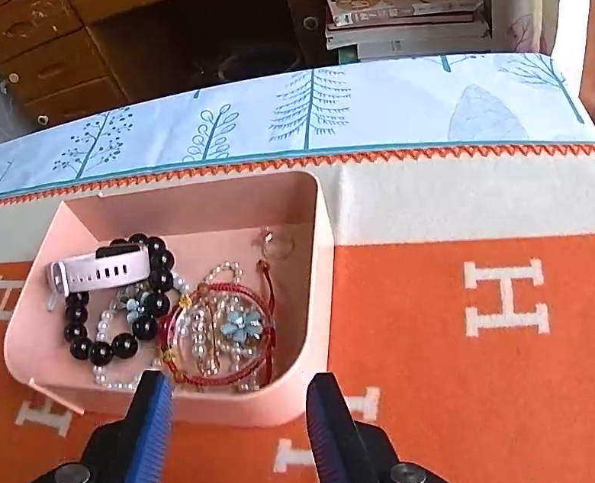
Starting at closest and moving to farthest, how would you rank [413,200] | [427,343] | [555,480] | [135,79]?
[555,480], [427,343], [413,200], [135,79]

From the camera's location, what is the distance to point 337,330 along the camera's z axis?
0.239 meters

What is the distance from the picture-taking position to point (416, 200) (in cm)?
28.0

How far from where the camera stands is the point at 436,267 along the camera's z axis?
24.9 centimetres

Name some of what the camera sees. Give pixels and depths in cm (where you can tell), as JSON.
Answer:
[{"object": "white watch", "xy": [103, 272], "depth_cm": 23.1}, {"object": "black bead bracelet", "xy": [100, 349]}, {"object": "pink tray", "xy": [320, 284], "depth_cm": 22.1}]

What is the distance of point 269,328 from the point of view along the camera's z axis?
234 millimetres

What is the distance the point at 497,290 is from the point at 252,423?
0.470 ft

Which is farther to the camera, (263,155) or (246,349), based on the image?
(263,155)

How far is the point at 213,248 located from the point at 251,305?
0.204ft

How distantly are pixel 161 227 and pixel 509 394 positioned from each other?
231mm

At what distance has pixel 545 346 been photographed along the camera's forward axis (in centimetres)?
20.7

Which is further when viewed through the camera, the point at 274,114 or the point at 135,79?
the point at 135,79

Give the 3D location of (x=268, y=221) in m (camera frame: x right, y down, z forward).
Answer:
(-0.018, -0.012, 0.287)

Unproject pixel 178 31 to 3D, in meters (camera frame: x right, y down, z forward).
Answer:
(-0.331, -0.625, 1.251)

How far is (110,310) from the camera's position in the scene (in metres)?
0.272

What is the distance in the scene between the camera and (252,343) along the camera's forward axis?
0.766 feet

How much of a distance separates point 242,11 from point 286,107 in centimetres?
95.6

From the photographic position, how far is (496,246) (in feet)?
0.813
